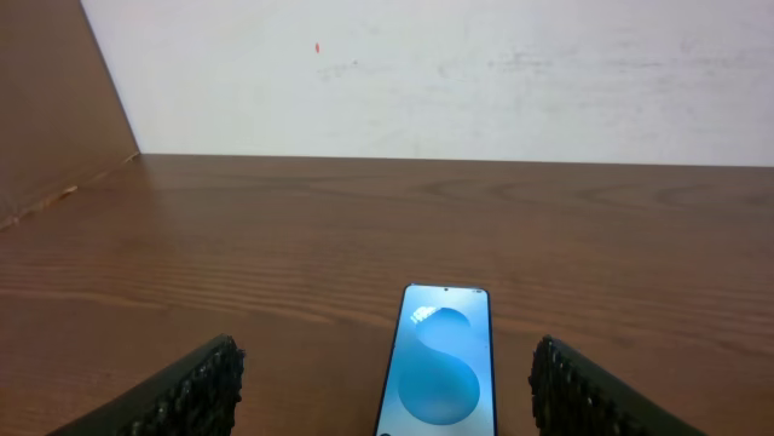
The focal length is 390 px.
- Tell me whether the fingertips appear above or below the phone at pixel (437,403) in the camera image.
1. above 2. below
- 1
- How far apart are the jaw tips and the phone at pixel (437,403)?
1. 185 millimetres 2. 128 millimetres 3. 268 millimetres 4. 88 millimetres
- 1
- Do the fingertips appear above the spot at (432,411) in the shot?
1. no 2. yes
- 2
